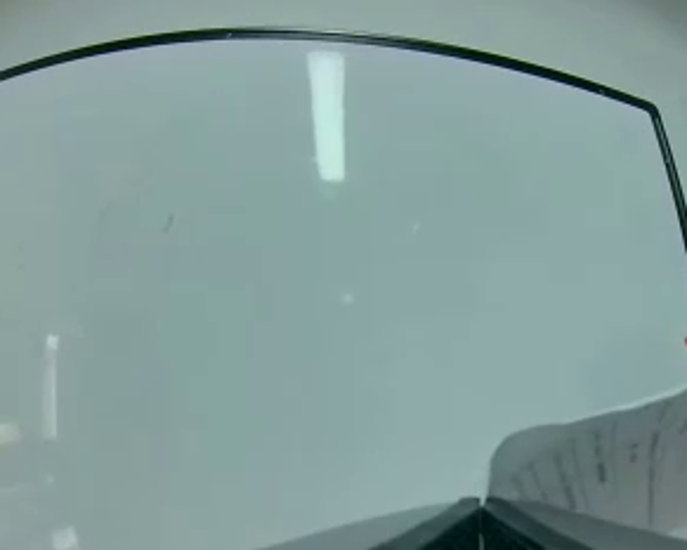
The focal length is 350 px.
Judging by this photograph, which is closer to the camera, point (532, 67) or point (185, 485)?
point (185, 485)

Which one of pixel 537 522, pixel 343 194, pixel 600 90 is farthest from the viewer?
pixel 600 90

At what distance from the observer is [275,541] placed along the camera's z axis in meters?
0.23

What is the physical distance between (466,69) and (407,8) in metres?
0.20

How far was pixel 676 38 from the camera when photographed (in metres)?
0.51

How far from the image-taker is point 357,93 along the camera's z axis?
1.153ft

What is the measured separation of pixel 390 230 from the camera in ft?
0.99

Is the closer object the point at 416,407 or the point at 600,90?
the point at 416,407

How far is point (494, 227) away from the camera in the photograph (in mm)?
301

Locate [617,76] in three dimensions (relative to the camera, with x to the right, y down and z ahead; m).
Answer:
(0.419, -0.357, 0.443)

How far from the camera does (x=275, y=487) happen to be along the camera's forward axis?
0.24m

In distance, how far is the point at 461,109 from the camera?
1.131ft

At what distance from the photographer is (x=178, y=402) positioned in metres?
0.27

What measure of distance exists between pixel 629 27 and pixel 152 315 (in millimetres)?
904

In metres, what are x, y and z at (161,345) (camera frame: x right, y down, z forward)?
(-0.143, 0.051, 0.281)

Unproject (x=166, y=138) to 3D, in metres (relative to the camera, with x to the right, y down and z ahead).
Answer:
(-0.171, -0.128, 0.342)

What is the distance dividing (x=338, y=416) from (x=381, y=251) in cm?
13.5

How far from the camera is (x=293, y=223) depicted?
1.009ft

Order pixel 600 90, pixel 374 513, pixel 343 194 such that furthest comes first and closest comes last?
pixel 600 90 → pixel 343 194 → pixel 374 513

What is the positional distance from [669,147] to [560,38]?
0.27m

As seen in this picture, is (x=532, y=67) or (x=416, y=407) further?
(x=532, y=67)

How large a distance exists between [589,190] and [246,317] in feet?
1.15

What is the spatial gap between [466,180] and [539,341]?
164mm
